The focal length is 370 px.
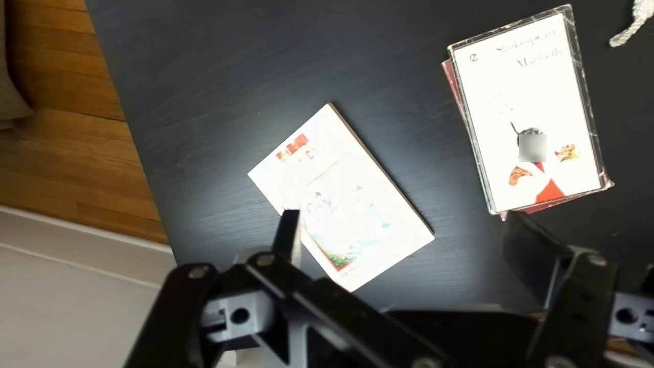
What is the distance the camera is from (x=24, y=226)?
1.040 m

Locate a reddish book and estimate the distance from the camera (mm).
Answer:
(452,78), 388 mm

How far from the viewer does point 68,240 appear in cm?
98.5

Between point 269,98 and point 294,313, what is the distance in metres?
0.381

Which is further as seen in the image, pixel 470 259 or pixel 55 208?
pixel 55 208

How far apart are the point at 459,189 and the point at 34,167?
4.227 feet

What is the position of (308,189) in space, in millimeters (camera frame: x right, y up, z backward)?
(-24, -5, -447)

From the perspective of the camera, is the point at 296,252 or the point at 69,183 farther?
the point at 69,183

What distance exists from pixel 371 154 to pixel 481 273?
188 millimetres

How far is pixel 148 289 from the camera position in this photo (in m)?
0.832

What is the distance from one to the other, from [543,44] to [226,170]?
37.0cm

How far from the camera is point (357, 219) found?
0.446m

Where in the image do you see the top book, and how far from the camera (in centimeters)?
(526,97), 36.0 centimeters

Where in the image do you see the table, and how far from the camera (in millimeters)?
(204,86), 458 millimeters

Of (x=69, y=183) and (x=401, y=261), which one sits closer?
(x=401, y=261)

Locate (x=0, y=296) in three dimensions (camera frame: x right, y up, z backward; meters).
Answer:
(-0.648, -0.219, -0.741)

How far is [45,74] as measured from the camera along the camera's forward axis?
3.560ft

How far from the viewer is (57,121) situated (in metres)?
1.111

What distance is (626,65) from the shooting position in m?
0.361

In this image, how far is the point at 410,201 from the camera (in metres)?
0.435
